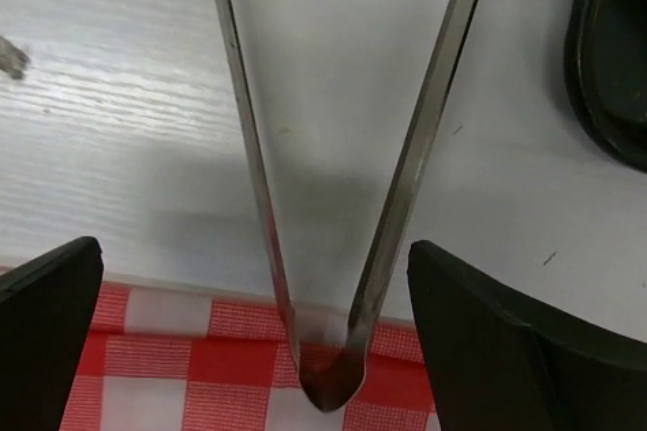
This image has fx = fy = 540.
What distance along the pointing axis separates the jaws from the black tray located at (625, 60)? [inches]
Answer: 2.4 inches
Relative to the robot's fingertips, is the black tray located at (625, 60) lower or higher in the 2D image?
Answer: higher
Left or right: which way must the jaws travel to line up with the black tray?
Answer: right
